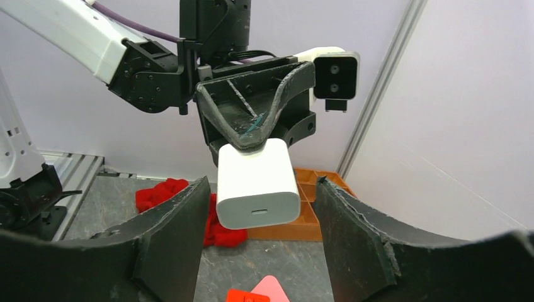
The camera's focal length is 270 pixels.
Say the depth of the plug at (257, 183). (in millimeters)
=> 135
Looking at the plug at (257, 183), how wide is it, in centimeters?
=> 4.0
